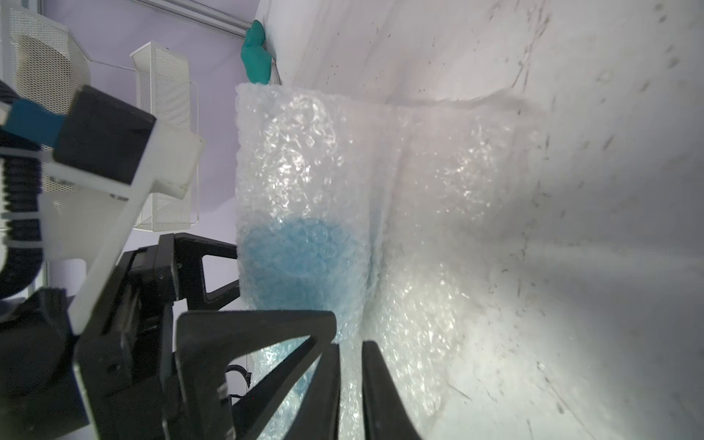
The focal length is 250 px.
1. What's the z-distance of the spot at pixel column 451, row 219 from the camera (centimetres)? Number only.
13.6
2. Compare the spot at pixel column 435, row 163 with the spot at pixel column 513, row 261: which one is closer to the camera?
spot at pixel column 513, row 261
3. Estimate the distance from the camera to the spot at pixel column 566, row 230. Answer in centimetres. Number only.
9.3
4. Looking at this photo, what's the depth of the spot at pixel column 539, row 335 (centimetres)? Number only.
10.1
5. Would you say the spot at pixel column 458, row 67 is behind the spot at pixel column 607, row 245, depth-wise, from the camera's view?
Yes.
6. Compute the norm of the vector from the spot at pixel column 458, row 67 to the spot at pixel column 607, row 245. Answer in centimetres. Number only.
9.8
